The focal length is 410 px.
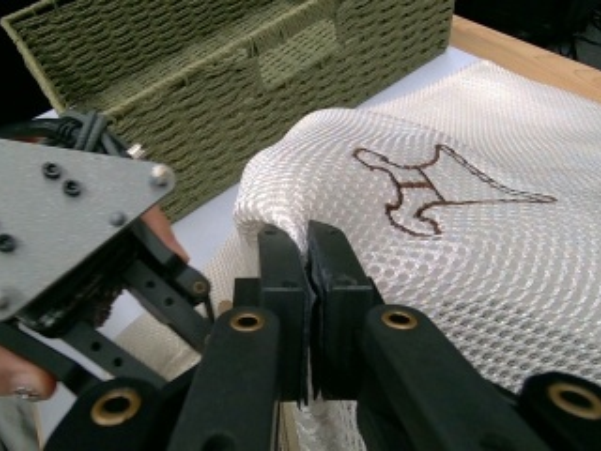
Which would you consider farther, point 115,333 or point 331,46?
point 331,46

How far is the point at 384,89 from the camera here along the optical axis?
1.401ft

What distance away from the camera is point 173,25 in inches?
19.78

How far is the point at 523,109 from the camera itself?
0.36m

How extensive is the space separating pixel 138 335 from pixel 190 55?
1.267ft

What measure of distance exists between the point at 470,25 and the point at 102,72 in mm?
449

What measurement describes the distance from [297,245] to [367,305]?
0.03 metres

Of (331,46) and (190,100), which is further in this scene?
(331,46)

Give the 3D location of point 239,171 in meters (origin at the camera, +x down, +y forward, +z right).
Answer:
(-0.048, 0.365, -0.056)

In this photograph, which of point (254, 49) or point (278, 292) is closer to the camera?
point (278, 292)

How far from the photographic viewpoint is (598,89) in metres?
0.42

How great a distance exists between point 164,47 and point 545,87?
1.400 feet

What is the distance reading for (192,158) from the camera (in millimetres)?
326

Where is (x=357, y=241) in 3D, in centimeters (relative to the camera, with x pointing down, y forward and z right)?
(0.5, 13.8, 1.9)

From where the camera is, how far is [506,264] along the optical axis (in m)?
0.13

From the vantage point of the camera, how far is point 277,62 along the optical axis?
1.133 feet

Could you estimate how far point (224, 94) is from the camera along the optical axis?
1.025ft
